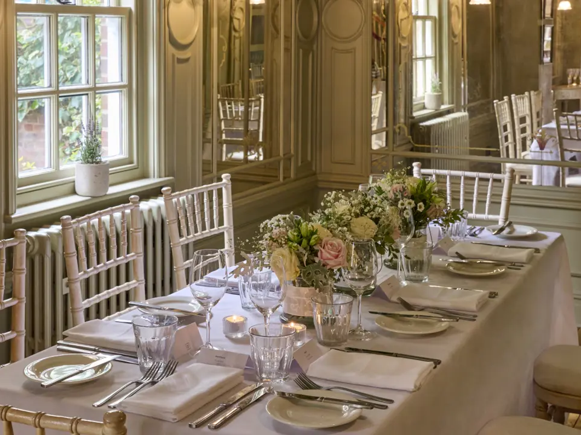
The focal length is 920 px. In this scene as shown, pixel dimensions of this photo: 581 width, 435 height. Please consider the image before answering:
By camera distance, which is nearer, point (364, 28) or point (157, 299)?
point (157, 299)

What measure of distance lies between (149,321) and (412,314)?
78 cm

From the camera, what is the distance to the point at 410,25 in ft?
17.2

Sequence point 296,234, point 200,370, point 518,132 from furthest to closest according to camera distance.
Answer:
1. point 518,132
2. point 296,234
3. point 200,370

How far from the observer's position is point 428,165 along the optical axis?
209 inches

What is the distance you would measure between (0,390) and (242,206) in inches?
111

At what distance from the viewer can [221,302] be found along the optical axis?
2.63m

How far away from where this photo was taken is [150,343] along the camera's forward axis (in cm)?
198

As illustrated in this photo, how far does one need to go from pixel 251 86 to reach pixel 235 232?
2.54 feet

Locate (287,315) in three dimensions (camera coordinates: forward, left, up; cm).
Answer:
(245, 1, -26)

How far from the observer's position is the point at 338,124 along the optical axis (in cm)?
546

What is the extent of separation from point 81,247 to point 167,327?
899 mm

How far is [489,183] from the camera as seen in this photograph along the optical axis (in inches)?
161

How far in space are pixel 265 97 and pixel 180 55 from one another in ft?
2.84

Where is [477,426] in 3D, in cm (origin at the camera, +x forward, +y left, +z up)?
(237, -48, -54)

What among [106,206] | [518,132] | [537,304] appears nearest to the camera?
[537,304]

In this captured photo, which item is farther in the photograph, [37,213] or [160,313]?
[37,213]

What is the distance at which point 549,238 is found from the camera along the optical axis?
3.50 metres

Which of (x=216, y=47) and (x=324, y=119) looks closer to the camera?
(x=216, y=47)

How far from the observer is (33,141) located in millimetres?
3636

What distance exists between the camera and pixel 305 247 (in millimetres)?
2357

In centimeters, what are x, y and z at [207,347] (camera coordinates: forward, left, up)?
(214, 19, -30)

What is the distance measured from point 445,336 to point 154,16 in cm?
226
